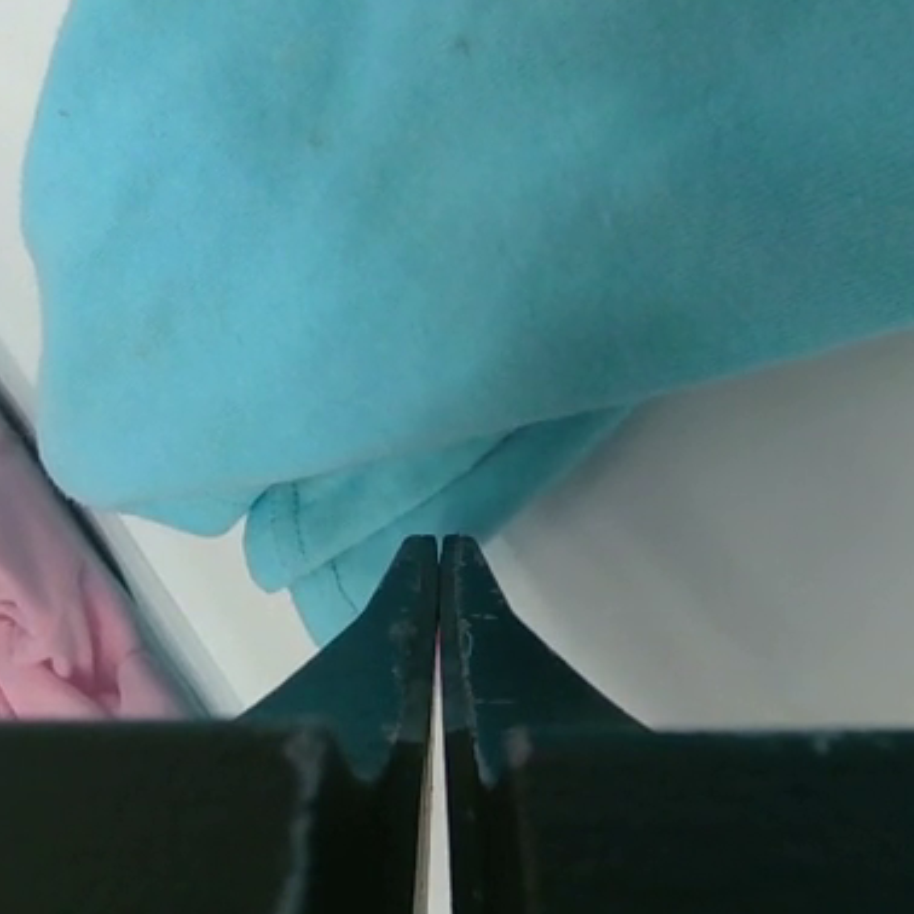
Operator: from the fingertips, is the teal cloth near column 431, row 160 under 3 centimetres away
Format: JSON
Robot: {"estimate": false}
